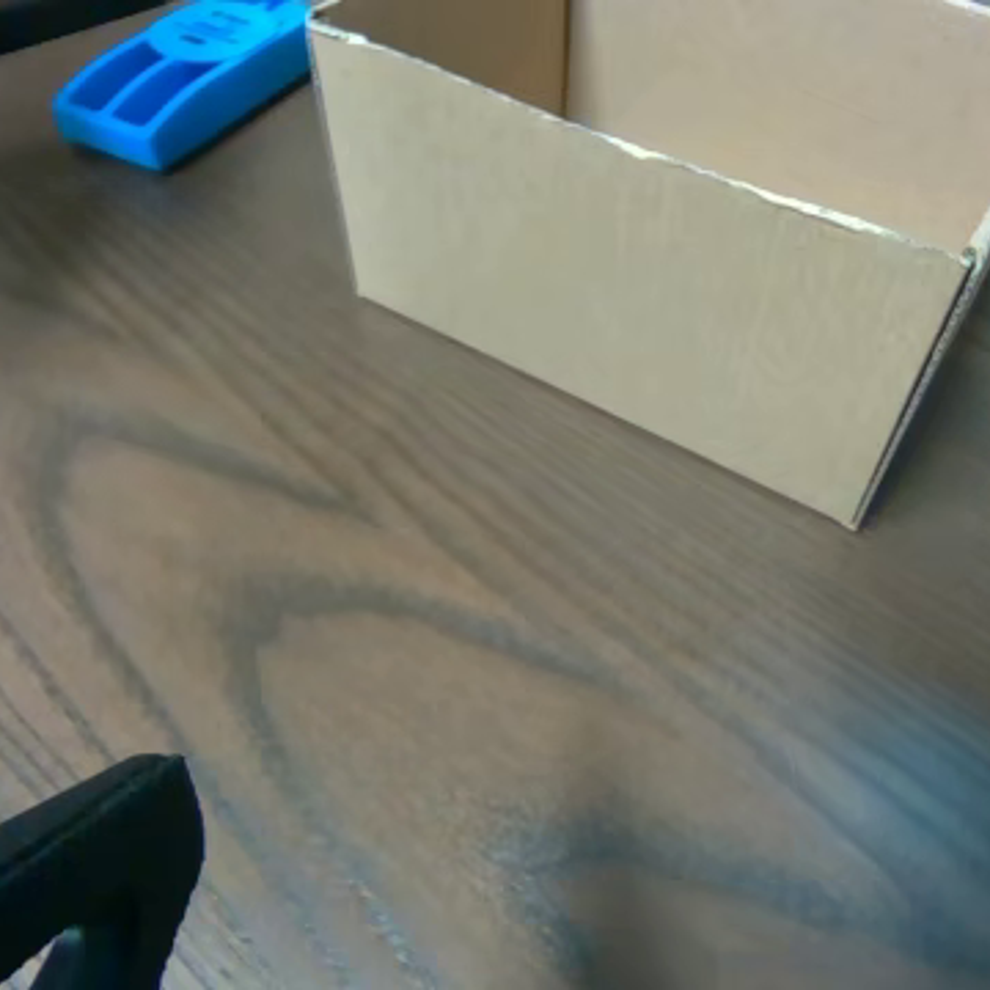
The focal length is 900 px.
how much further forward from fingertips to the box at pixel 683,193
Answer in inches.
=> 6.1 in.
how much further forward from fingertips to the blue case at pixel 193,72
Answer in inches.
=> 13.1 in.
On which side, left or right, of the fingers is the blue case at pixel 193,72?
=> Left.
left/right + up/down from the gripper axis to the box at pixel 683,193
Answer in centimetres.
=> 1.8 cm right / 4.7 cm up.
